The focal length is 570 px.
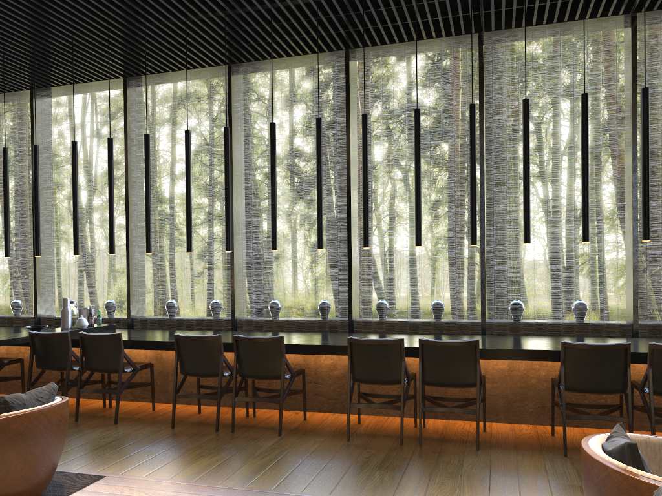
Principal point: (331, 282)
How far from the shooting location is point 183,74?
730 centimetres

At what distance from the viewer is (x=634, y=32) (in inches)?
228

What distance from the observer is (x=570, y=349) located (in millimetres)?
4166

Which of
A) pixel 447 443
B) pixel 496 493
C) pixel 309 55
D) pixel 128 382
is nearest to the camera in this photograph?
pixel 496 493

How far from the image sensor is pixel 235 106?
7.10 m

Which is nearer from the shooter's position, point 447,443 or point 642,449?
point 642,449

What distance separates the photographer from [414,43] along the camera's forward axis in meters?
6.45

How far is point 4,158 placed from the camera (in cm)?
657

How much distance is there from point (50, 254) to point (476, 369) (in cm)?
646

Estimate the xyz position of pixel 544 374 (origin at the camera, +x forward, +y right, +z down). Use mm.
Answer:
(4946, 1847, 799)

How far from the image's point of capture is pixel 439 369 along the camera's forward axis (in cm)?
446

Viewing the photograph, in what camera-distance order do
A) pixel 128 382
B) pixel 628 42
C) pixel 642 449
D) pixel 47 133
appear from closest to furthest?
pixel 642 449 → pixel 128 382 → pixel 628 42 → pixel 47 133

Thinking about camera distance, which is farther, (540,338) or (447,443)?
(540,338)

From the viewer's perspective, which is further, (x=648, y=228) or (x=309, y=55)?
(x=309, y=55)

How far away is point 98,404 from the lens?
5996 millimetres

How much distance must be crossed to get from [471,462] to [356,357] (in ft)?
3.91

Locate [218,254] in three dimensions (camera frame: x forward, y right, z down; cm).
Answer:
(720, -142, -35)

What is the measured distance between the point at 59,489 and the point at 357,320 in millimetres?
3803

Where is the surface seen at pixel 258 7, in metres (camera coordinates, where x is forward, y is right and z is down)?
(5.68, -0.72, -2.73)

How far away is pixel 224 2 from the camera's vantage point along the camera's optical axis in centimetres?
547

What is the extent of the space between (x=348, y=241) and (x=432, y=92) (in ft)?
46.6

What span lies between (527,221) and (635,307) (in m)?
1.80

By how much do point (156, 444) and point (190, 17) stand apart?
13.8ft
